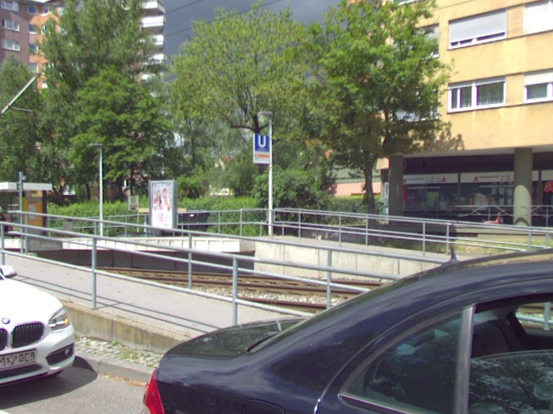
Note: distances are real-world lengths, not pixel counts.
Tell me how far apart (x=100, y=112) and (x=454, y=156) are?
99.5 ft

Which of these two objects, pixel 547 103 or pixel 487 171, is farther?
pixel 487 171

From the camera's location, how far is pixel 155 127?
51177mm

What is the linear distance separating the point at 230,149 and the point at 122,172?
9317 mm

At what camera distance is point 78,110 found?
54.1m

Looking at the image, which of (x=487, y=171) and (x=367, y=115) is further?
(x=487, y=171)

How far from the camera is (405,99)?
23208mm

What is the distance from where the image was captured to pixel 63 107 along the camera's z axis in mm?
54802

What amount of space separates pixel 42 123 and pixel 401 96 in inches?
1411

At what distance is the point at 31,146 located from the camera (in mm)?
51943

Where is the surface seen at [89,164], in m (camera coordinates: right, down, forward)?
(-16.03, -3.50, 49.13)

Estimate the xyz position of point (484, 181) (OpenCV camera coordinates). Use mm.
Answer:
(10158, -1207, 29879)

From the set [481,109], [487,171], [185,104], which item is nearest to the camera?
[481,109]

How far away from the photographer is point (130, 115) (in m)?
51.1

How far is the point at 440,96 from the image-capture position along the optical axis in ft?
90.5

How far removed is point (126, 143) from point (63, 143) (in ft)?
26.9

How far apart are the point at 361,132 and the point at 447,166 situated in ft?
26.3

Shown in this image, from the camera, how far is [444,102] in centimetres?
2753

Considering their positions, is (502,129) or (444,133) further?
(444,133)

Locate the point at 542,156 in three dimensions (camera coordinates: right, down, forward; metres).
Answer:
(12.36, -2.28, 28.68)

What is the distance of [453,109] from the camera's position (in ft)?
92.1

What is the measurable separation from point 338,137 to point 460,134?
580 centimetres

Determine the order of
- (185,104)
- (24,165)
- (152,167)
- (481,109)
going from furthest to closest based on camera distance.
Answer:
(24,165), (152,167), (185,104), (481,109)
